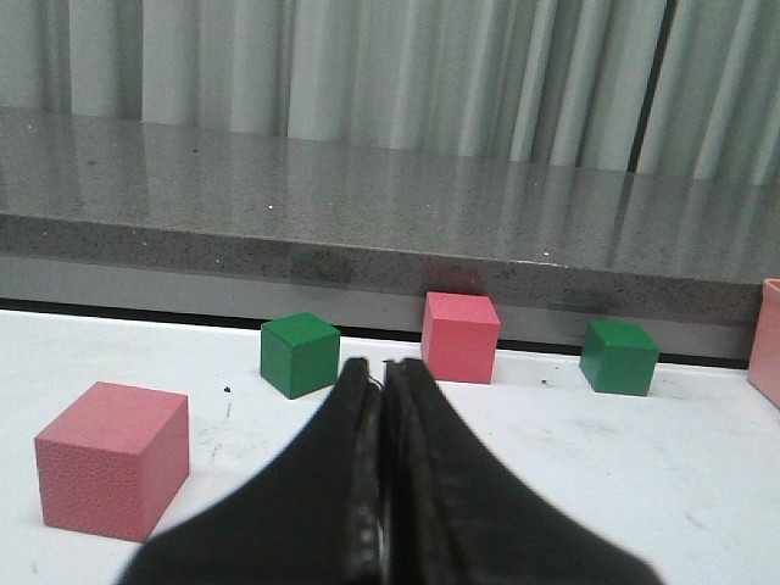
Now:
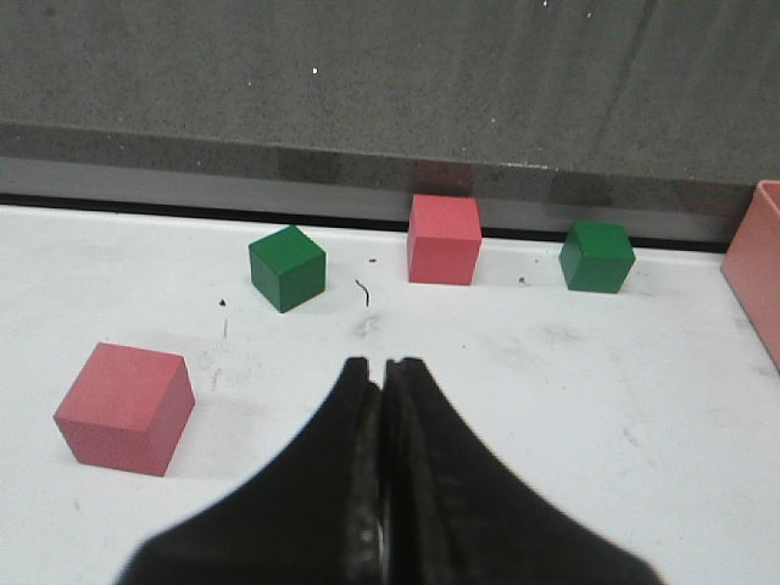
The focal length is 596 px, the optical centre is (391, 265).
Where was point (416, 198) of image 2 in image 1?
[430, 295]
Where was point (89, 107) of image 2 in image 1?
[119, 212]
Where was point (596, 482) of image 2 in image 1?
[667, 564]
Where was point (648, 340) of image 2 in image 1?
[691, 435]
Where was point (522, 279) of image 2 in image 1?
[544, 381]
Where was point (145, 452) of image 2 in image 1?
[131, 496]
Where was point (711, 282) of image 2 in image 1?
[741, 390]
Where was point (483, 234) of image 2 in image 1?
[499, 345]
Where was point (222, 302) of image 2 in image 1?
[227, 389]
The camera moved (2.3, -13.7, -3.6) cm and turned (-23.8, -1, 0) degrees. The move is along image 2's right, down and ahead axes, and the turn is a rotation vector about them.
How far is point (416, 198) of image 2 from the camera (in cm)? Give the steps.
Match in image 1: (430, 295)
Lens distortion: small
Corrected for the turn = (430, 295) rotated by (23.8, 1, 0) degrees = (444, 37)
Disparity in y = 37 - 198 = -161 px
Pixels from centre = 37 - 265 = -228 px
Depth = (focal length * move down - pixels from centre * move ahead) / disparity = (596 * (-13.7) - (-228) * (-3.6)) / (-161) = (-8165.2 - 820.8) / (-161) = -8986 / (-161) = 55.8 cm
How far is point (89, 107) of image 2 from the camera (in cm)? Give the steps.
Match in image 1: (119, 212)
Lens distortion: small
Corrected for the turn = (119, 212) rotated by (23.8, 1, 0) degrees = (95, -62)
Disparity in y = -62 - 107 = -169 px
Pixels from centre = -62 - 265 = -327 px
Depth = (focal length * move down - pixels from centre * move ahead) / disparity = (596 * (-13.7) - (-327) * (-3.6)) / (-169) = (-8165.2 - 1177.2) / (-169) = -9342.4 / (-169) = 55.3 cm
